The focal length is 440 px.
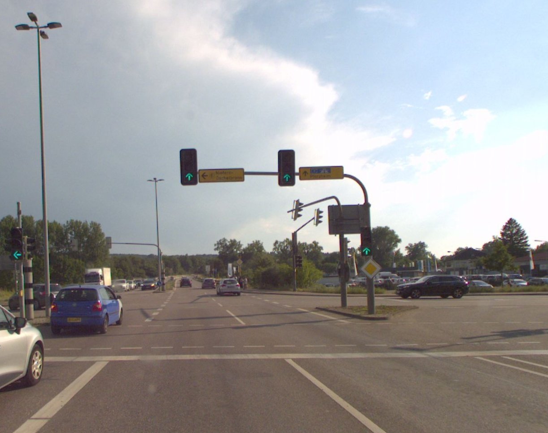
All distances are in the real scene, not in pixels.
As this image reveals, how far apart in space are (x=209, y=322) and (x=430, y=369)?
9187mm

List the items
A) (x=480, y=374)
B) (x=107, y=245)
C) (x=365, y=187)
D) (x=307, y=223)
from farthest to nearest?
(x=107, y=245)
(x=307, y=223)
(x=365, y=187)
(x=480, y=374)

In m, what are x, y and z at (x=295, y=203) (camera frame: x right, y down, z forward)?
(1.10, -0.74, 29.26)

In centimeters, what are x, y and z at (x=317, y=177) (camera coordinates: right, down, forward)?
(149, -145, 1779)

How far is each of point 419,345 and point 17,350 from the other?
8411mm

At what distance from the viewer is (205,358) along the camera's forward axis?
315 inches

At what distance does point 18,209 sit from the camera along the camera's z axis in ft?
45.9

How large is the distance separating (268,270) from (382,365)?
39437 mm

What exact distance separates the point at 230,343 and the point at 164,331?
10.8 ft

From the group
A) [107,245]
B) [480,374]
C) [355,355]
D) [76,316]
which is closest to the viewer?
[480,374]

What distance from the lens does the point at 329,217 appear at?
22.3 meters

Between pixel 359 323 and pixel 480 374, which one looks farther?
pixel 359 323

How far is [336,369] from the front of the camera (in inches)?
288

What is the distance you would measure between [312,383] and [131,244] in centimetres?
4430

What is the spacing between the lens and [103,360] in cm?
760

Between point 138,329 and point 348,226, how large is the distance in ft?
41.4

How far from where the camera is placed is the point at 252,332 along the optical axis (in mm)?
12189

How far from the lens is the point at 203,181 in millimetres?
16720

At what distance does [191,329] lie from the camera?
12985 mm

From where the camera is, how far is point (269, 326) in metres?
13.9

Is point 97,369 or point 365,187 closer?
point 97,369

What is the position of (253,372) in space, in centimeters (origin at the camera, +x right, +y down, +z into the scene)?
(-35, 248, 685)

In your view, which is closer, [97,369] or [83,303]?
[97,369]
